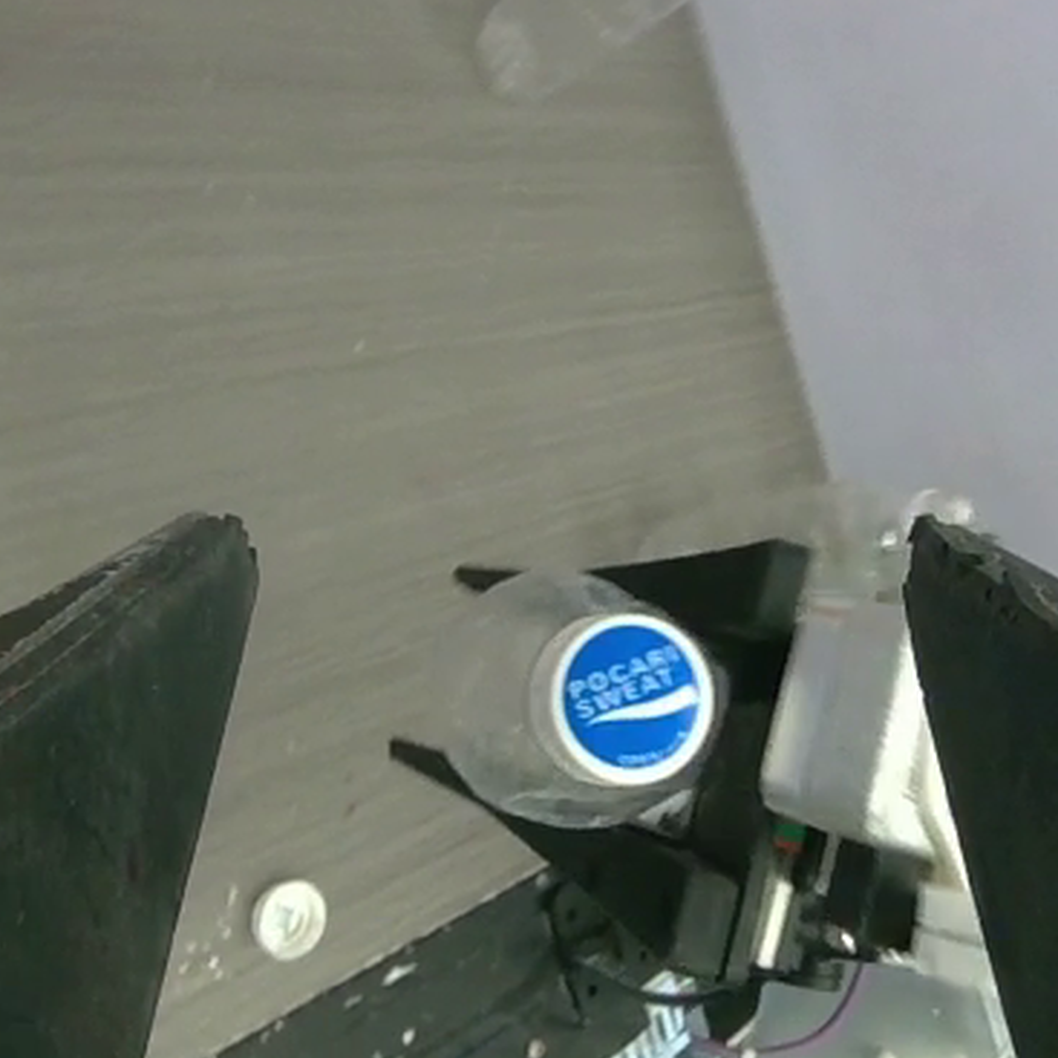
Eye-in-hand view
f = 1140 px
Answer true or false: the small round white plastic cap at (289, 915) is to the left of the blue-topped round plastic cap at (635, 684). true
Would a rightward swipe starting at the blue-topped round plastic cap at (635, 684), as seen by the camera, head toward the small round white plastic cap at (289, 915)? no
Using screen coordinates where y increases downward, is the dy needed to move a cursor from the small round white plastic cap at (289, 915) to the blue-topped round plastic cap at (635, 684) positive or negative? negative
